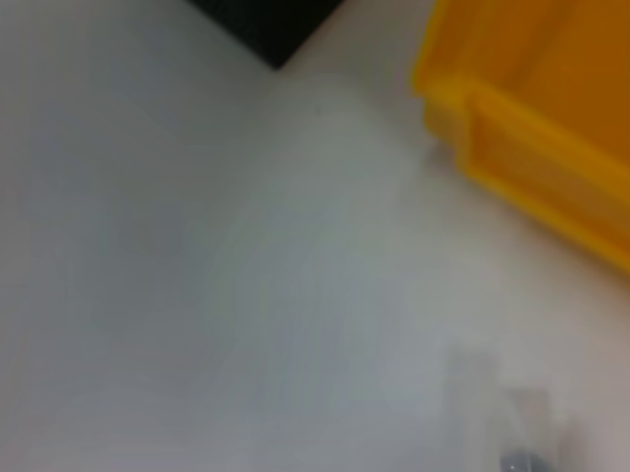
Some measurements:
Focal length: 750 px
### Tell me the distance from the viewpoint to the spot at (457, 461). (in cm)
20.4 centimetres

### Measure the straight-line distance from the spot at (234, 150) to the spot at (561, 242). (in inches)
4.0 inches

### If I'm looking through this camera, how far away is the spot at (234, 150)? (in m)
0.234 metres

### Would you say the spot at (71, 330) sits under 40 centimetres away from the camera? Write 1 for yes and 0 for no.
1

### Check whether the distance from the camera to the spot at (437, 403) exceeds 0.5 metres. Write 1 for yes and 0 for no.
0

